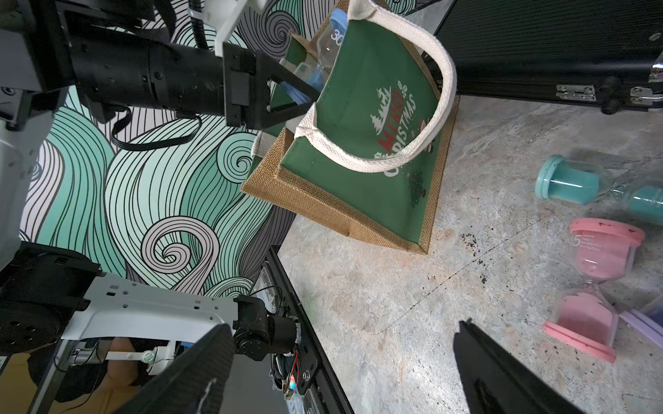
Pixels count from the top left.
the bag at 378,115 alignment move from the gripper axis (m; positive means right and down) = (+0.045, -0.054)
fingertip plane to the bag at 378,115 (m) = 0.216
